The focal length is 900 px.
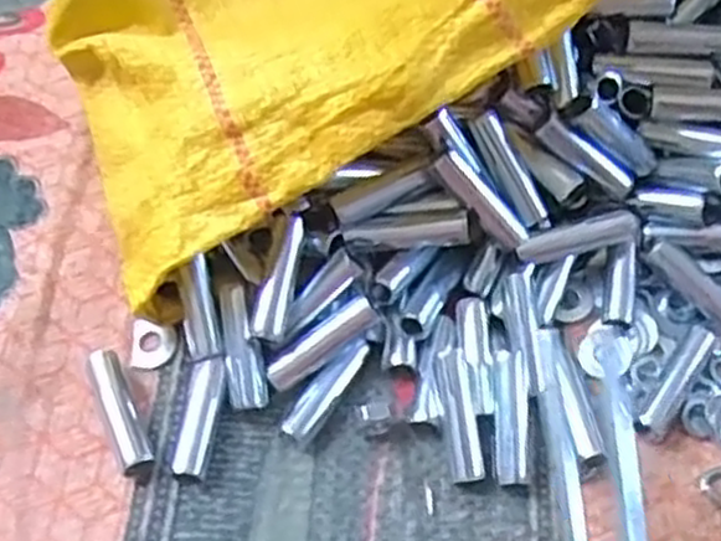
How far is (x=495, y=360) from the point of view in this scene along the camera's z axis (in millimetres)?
307

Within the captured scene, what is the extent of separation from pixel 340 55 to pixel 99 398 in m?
0.136

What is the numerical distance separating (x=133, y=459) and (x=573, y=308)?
16.1cm

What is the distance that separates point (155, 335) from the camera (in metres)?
0.318

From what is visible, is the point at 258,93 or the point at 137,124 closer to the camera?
the point at 258,93

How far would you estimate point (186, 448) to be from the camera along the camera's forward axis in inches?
11.38

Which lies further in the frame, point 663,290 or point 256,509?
point 663,290

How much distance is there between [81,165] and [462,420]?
17.7 cm

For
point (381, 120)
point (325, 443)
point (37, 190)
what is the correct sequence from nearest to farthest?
point (381, 120) → point (325, 443) → point (37, 190)

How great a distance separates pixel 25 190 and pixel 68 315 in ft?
0.191

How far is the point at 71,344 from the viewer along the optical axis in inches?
12.43

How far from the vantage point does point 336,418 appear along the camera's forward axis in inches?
11.96

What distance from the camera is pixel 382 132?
0.270 meters

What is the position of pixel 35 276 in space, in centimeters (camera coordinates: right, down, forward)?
(-11.5, 0.2, 32.6)

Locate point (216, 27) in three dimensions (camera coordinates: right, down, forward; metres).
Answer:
(-0.052, -0.088, 0.331)

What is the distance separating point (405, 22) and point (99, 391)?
0.155 m

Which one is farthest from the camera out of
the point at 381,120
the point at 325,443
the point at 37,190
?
the point at 37,190

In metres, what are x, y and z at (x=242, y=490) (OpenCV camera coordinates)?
(-0.038, 0.071, 0.291)

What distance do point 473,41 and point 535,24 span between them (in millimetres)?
21

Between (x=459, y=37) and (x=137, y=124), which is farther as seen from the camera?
(x=137, y=124)

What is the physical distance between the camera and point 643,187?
32.9 centimetres

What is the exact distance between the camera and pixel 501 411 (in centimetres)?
29.6

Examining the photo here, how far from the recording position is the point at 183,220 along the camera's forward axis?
0.928 ft
